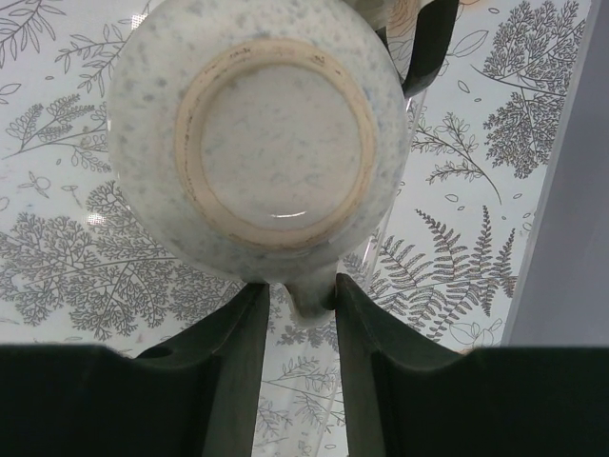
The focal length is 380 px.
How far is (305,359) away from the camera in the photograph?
227mm

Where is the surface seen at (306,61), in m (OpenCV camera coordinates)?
(0.000, -0.042, 0.092)

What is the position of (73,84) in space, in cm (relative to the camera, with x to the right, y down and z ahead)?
(-9.7, -6.3, 15.6)

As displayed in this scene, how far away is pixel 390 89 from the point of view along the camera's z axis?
0.350 feet

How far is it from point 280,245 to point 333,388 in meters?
0.17

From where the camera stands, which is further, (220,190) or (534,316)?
(534,316)

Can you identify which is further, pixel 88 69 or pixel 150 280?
pixel 150 280

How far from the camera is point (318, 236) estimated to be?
0.350 feet

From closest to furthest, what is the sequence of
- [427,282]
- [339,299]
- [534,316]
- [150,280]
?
[339,299]
[150,280]
[427,282]
[534,316]

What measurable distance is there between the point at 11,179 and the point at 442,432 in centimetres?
19.4

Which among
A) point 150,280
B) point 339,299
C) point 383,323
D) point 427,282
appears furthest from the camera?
point 427,282

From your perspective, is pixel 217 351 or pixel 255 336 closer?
pixel 217 351

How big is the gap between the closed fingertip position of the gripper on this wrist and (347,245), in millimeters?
37

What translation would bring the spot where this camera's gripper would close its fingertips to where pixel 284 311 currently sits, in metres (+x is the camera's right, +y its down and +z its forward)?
(-0.010, 0.026, 0.064)

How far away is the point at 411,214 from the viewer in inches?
8.24

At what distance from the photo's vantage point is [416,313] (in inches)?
9.17

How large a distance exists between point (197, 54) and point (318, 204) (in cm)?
4.8

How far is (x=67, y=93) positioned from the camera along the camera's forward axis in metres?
0.16

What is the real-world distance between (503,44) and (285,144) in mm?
159

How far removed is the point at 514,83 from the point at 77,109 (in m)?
0.21

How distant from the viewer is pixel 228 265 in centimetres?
10.8

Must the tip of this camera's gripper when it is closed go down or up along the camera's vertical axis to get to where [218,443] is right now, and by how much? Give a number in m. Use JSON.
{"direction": "down", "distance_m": 0.020}

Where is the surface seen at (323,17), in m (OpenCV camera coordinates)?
(0.005, -0.055, 0.095)

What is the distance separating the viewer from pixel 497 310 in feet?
0.81

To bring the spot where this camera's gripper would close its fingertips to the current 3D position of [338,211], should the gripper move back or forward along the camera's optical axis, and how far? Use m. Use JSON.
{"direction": "back", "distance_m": 0.044}

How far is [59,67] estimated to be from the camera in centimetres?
15.3

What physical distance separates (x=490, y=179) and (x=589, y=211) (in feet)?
0.24
